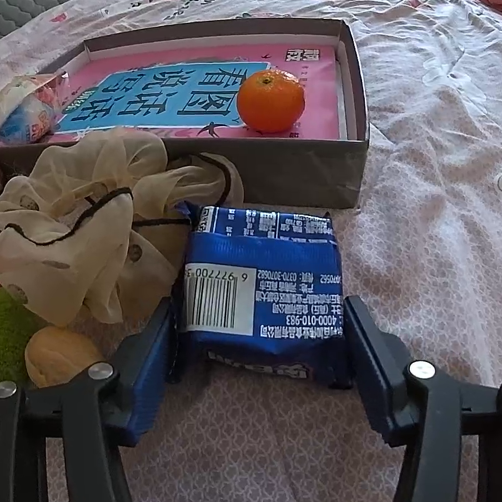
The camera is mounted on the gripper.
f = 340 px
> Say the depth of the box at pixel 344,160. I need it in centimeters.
Looks like 14 cm.
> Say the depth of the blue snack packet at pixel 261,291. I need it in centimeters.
Looks like 10 cm.
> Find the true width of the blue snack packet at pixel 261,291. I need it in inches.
My estimate is 2 in.
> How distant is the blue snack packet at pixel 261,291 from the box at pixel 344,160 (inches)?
About 3 in apart.
